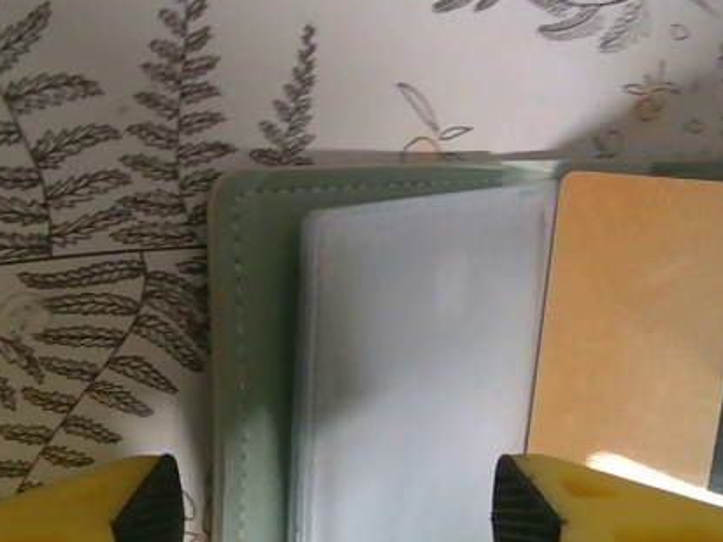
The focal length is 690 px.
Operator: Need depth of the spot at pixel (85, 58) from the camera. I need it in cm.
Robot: ~8.3 cm
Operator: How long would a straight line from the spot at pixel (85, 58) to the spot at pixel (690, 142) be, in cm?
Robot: ~13.8 cm
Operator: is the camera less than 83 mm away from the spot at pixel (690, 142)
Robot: no
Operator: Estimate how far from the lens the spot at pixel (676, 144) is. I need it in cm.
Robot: ~16.0 cm
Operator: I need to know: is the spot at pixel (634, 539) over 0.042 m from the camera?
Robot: yes
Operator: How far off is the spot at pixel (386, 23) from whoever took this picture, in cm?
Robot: ~10.8 cm
